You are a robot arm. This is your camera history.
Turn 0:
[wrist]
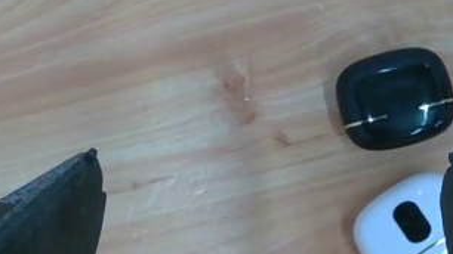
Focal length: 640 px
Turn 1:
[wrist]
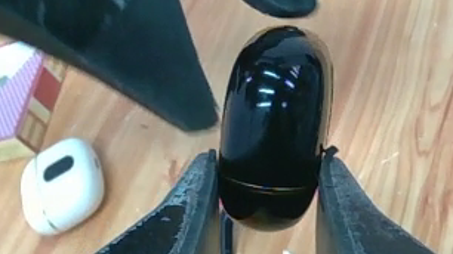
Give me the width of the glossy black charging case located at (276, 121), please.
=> 2.2 centimeters
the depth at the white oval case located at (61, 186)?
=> 33.4 centimeters
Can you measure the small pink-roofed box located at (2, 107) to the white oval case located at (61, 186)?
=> 10.2 centimeters
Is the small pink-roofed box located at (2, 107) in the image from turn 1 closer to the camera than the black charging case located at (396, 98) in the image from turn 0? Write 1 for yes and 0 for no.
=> 0
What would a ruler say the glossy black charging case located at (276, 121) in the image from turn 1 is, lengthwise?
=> 4.4 centimeters
